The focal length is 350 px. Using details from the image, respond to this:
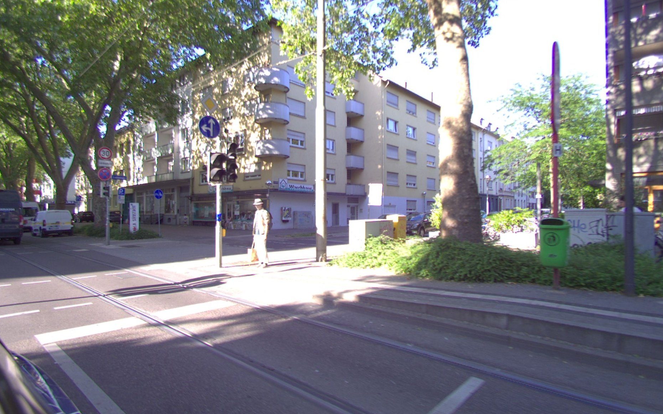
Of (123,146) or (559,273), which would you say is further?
(123,146)

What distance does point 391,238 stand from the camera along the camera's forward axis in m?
10.0

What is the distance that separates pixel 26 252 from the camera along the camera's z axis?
14.5m

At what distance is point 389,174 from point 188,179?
68.9ft

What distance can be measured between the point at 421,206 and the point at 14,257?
3647 centimetres

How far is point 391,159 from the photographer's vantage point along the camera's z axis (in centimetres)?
3705

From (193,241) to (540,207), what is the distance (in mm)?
17627

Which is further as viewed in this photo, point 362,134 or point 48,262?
point 362,134

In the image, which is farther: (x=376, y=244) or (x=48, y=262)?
(x=48, y=262)

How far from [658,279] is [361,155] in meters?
32.1

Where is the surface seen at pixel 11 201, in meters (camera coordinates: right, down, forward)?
(-15.53, -0.25, 16.94)

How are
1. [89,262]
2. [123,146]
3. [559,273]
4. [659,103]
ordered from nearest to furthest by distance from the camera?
[559,273], [89,262], [659,103], [123,146]

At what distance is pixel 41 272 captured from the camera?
30.0ft

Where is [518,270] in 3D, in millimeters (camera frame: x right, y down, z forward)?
(3286, 1082, 6292)

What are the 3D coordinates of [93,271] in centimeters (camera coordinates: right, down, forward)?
(-635, 166, 934)

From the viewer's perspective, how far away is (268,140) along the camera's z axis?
27.2 meters

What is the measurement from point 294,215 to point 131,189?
27.7 metres

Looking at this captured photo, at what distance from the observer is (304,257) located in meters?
11.7

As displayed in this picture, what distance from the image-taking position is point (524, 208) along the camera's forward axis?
549 inches

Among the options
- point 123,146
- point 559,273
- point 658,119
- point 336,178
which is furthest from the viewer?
point 123,146

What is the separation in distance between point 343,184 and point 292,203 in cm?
719

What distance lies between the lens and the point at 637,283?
200 inches

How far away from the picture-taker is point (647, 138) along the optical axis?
707 inches
